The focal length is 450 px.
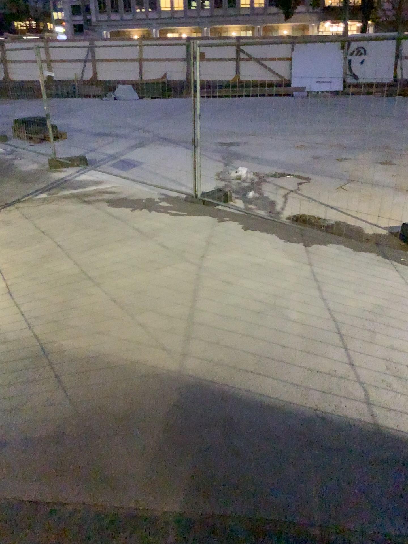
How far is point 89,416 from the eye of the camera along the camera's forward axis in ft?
6.78

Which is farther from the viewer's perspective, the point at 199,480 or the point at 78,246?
the point at 78,246

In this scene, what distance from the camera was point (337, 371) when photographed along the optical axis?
92.8 inches

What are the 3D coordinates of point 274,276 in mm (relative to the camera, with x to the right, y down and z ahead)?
(564, 81, 3580)

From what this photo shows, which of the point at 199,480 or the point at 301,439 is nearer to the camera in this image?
the point at 199,480

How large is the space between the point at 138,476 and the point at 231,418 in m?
0.50

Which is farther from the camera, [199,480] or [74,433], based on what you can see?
[74,433]

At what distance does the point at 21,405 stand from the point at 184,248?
2.34 metres

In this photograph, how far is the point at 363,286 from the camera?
10.9 ft

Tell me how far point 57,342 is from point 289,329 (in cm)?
142

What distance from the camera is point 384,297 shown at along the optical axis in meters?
3.13

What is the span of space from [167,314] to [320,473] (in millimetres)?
1546

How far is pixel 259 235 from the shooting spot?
179 inches

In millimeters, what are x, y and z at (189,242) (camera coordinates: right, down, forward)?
(-136, -232, 4391)

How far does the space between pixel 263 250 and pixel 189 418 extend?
2.33 m

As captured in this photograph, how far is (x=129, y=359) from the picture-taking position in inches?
99.7

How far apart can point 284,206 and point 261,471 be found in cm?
349

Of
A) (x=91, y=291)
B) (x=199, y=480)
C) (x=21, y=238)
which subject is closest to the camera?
(x=199, y=480)

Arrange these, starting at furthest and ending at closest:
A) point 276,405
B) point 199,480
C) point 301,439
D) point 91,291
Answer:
point 91,291
point 276,405
point 301,439
point 199,480

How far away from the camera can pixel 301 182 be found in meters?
4.64

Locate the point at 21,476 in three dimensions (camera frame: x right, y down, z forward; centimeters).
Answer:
(-70, 81, 174)

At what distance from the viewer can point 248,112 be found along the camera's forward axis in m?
4.83

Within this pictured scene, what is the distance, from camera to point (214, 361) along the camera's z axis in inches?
98.2
